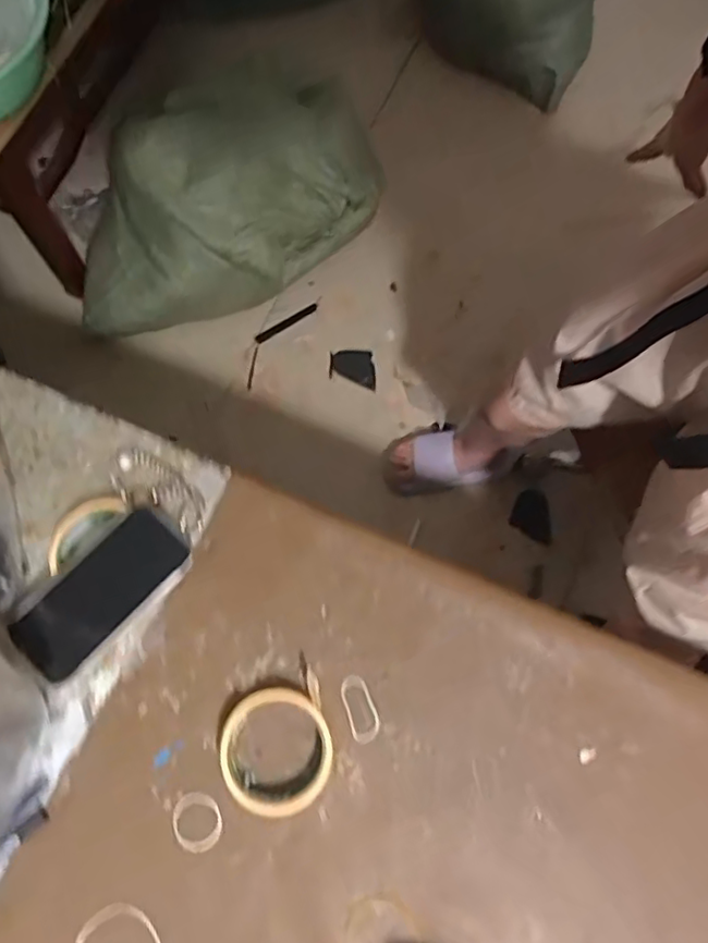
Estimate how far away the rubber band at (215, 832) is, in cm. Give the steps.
Edge pixels: (197, 791), (197, 854)
True size ≈ 5.2 cm
Size in pixels = 854 − 791 = 63 px
Focal length ≈ 680 px
Distance from the camera = focal length × true size ÷ size in pixels = 680 × 5.2 ÷ 63 = 56.1 cm
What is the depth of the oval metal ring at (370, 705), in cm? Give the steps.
Edge pixels: (349, 675), (370, 742)
True size ≈ 6.1 cm
Size in pixels = √((370 − 349)² + (742 − 675)²) = 70 px
Distance from the camera = focal length × true size ÷ size in pixels = 680 × 6.1 ÷ 70 = 59.3 cm
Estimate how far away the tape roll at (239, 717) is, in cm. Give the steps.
Edge pixels: (305, 664), (305, 809)
True size ≈ 12.0 cm
Size in pixels = 809 − 664 = 145 px
Distance from the camera = focal length × true size ÷ size in pixels = 680 × 12.0 ÷ 145 = 56.3 cm
